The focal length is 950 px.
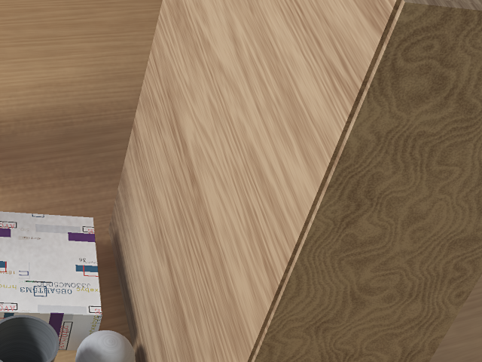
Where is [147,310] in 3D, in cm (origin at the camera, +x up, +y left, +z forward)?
(-14.6, 10.6, 107.4)

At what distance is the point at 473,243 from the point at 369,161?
144 millimetres

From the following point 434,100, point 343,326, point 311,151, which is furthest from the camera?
point 343,326

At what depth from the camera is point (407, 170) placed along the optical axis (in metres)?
0.66

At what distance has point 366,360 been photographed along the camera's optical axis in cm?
81.3

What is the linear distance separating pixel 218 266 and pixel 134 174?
32.7 centimetres

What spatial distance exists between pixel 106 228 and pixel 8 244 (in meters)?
0.18

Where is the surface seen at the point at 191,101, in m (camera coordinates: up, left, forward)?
(0.079, 0.049, 0.941)

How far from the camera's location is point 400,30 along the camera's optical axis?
1.896 ft

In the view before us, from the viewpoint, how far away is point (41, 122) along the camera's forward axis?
1404mm

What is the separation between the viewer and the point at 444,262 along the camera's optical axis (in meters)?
0.75

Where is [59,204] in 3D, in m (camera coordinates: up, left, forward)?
(-0.031, 0.245, 1.283)

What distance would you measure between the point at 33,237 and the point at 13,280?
0.07 metres

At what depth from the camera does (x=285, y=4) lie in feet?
2.38

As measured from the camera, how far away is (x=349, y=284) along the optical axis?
736mm

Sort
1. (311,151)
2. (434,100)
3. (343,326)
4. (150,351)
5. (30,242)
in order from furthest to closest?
(30,242) → (150,351) → (343,326) → (311,151) → (434,100)

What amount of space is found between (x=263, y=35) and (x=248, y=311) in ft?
0.73

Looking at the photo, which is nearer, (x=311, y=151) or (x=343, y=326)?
(x=311, y=151)

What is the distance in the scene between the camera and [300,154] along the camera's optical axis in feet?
2.27

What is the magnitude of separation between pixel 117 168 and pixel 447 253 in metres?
0.72

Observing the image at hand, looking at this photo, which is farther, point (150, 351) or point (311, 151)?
point (150, 351)

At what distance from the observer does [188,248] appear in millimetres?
936

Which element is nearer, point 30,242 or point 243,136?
point 243,136
